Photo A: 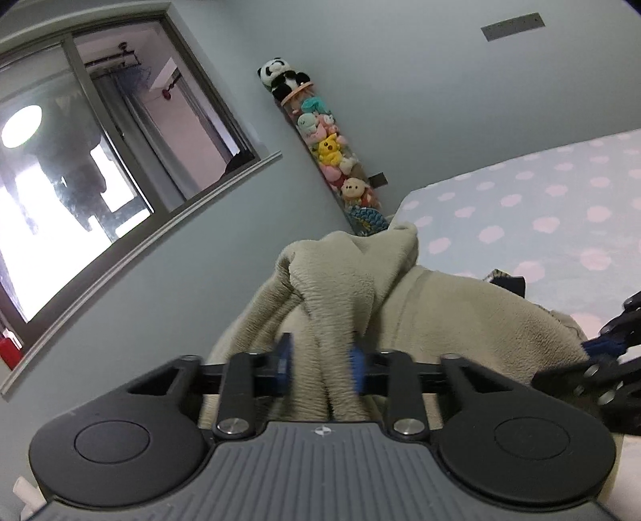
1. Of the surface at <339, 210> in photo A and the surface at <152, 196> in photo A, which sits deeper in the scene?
The surface at <339, 210> in photo A.
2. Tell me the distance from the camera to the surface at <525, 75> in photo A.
3.6 ft.
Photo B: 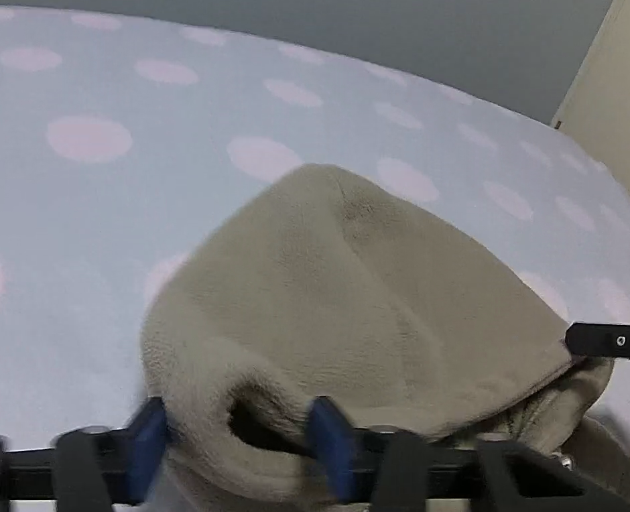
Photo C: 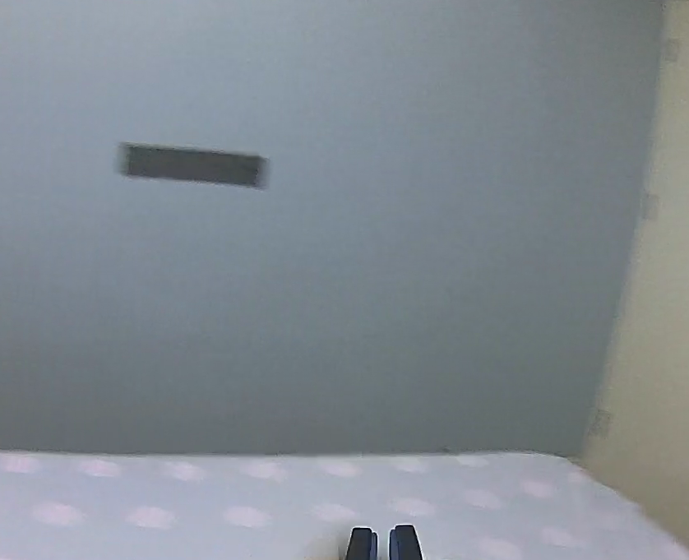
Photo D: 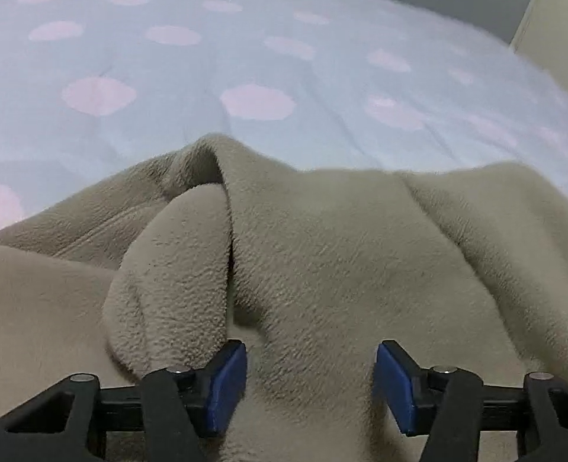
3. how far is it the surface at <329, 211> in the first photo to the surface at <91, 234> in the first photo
4.7 ft.
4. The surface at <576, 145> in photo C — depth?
7.0 ft.
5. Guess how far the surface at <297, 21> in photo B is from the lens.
4.8 ft.
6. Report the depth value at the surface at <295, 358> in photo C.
6.4 ft.
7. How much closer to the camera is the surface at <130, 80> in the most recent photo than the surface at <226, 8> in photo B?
3.2 ft.
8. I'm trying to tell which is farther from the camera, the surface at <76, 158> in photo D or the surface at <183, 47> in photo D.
The surface at <183, 47> in photo D.
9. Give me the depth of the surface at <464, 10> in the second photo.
5.3 ft.
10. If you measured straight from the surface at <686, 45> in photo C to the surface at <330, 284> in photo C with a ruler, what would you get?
6.0 ft.
